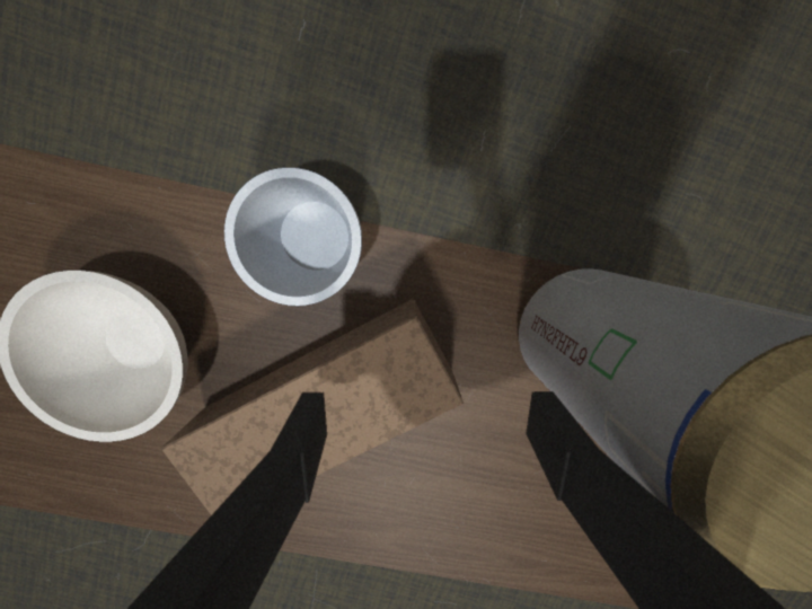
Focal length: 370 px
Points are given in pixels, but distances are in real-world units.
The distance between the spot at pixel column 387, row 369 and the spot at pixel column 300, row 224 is 8.3 cm.
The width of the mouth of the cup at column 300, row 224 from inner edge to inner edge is 4.7 cm.
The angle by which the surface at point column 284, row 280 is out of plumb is 10°.
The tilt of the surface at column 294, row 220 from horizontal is 0°.
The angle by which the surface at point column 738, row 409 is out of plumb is 46°.
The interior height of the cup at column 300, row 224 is 3.7 cm.
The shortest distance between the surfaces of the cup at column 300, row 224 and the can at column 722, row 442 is 8.6 cm.
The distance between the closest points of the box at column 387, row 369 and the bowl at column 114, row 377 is 0.9 cm.
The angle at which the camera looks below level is 78°.
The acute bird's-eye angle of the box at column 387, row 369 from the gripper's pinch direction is 28°.
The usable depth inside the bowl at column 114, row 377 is 2.8 cm.
